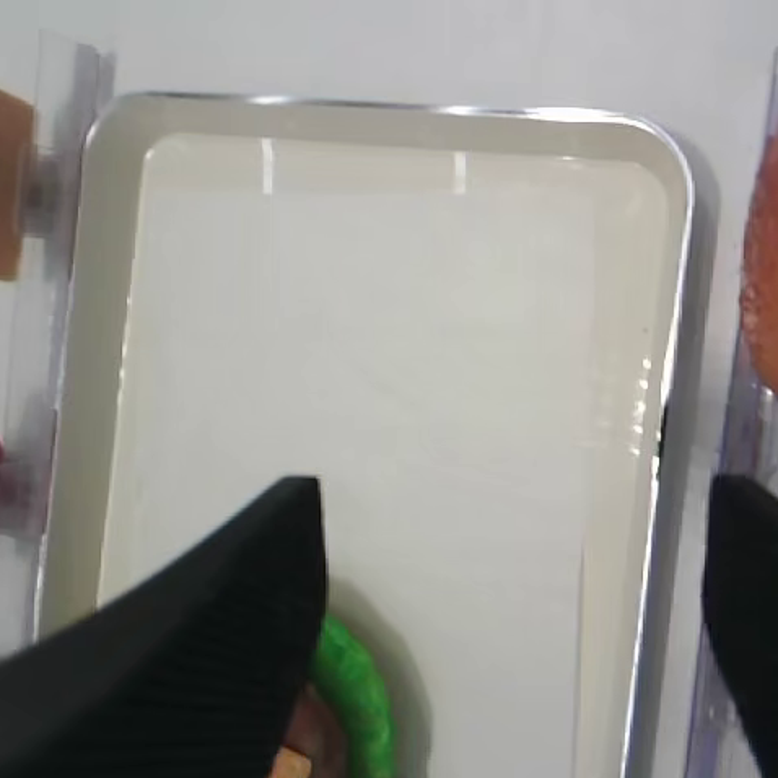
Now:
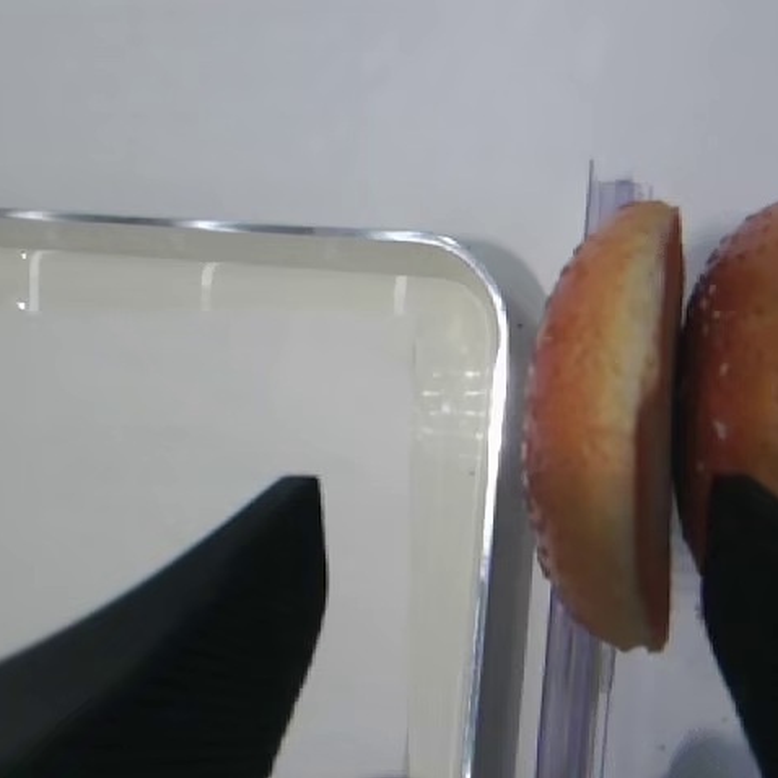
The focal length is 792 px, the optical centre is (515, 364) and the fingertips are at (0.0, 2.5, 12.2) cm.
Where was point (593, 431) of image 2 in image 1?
out of view
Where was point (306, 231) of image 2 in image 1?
[525, 112]
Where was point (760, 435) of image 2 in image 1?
out of view
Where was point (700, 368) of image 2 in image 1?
out of view
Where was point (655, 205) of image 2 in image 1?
out of view
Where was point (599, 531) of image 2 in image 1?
out of view
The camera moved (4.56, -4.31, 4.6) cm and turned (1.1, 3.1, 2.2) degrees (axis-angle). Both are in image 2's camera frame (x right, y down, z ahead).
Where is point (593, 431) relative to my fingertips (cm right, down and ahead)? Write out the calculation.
In image 1: out of view, so can't triangulate
Depth by eye ~ 12.9 cm
Right of the camera = (x - centre x) * depth / focal length = (593 - 515) * 12.9 / 792 = 1.3 cm
Down from the camera = (y - centre y) * depth / focal length = (431 - 364) * 12.9 / 792 = 1.1 cm
Offset = (right, down, depth) - fingertips = (1.3, 1.1, 12.9) - (0.0, 2.5, 12.2) = (1.3, -1.4, 0.7) cm
Between the fingers? maybe
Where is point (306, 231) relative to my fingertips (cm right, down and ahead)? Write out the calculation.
In image 1: (525, 112)
Lens distortion: small
Without the rotation = (525, 112) rotated by (-1.1, -3.1, -2.2) degrees = (473, 129)
Disparity in x = 473 - 306 = 167 px
Pixels from centre = 473 - 515 = -42 px
Depth = (focal length * move right - pixels from centre * move ahead) / disparity = (792 * 4.56 - (-42) * 4.6) / 167 = (3611.52 - (-193.2)) / 167 = 3804.72 / 167 = 22.8 cm
Right of the camera = (x - centre x) * depth / focal length = (306 - 515) * 22.8 / 792 = -6.0 cm
Down from the camera = (y - centre y) * depth / focal length = (231 - 364) * 22.8 / 792 = -3.8 cm
Offset = (right, down, depth) - fingertips = (-6.0, -3.8, 22.8) - (0.0, 2.5, 12.2) = (-6.0, -6.3, 10.6) cm
Between the fingers? no
